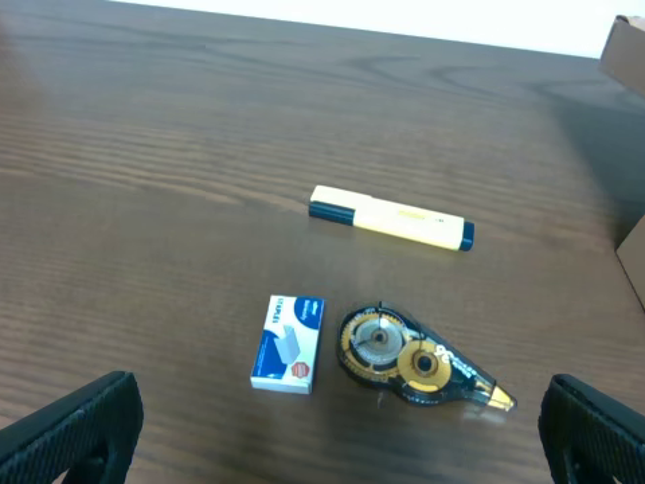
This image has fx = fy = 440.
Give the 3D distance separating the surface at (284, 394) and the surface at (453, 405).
8.9 cm

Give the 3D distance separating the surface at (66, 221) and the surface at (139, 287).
8.5 cm

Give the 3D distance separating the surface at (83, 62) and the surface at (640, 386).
55.5 cm

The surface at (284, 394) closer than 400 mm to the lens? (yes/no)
Yes

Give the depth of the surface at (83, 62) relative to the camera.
46.4 cm

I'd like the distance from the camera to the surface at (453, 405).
22.6 cm

